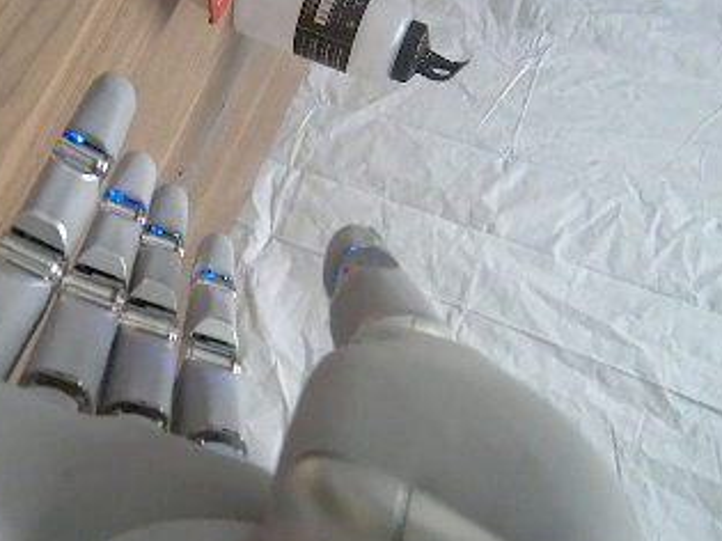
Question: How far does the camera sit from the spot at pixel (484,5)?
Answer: about 0.933 m

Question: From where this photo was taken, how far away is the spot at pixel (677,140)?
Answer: about 0.913 m

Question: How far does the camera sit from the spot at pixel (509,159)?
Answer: about 0.867 m

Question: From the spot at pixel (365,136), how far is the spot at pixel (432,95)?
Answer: about 0.121 m

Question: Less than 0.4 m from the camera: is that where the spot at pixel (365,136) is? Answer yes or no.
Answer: no

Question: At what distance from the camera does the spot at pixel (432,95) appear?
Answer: about 0.878 m

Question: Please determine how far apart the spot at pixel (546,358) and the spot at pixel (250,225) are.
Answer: about 0.446 m

